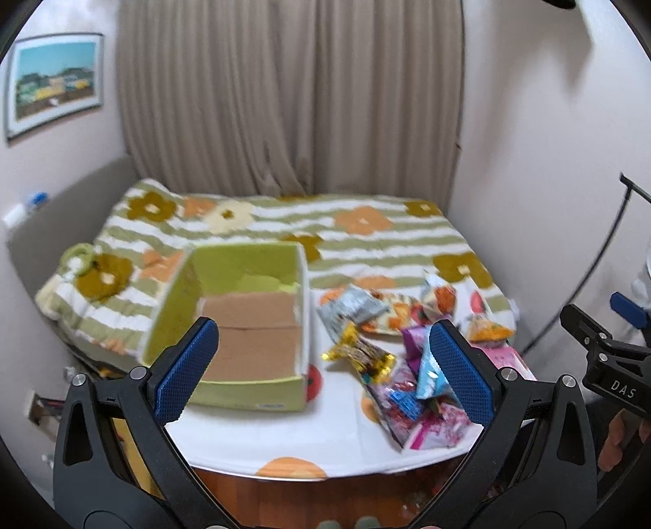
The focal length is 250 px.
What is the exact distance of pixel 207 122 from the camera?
1.352 metres

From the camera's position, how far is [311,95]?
4.186 feet

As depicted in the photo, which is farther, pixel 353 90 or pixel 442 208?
pixel 442 208

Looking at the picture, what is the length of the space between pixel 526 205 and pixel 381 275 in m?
0.780

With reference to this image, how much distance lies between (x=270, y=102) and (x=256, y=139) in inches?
10.21

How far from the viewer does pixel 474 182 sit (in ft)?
4.332

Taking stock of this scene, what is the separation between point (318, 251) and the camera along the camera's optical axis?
116.5 cm

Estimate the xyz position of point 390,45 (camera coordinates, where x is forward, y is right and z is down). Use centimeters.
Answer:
(109.6, 39.6, -122.9)

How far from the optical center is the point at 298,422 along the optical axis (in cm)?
36.9

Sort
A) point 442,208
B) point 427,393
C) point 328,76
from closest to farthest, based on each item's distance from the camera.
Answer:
point 427,393
point 328,76
point 442,208

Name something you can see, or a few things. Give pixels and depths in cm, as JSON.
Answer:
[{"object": "empty green cardboard box", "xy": [244, 326], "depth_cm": 54.3}]

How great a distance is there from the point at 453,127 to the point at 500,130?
0.449 meters

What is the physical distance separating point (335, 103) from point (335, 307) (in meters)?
1.272

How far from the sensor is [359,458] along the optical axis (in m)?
0.308

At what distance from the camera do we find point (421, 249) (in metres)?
1.187

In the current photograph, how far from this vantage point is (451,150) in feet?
4.823

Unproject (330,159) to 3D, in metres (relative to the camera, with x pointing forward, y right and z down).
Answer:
(1.527, 0.037, -0.581)

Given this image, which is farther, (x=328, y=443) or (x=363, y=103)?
(x=363, y=103)
